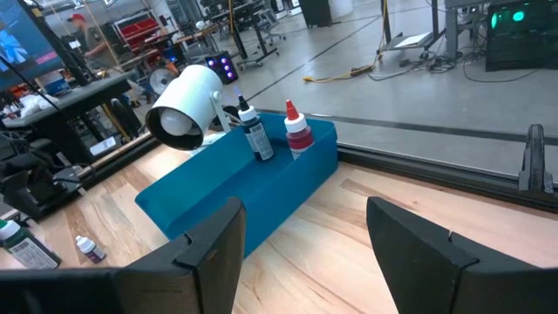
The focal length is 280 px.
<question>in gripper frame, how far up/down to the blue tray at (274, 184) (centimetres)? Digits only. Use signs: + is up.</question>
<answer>-8.7</answer>
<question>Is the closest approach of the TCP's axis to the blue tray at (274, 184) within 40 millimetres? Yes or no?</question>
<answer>no</answer>
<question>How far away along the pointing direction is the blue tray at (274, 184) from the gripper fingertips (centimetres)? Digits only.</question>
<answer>20.1</answer>
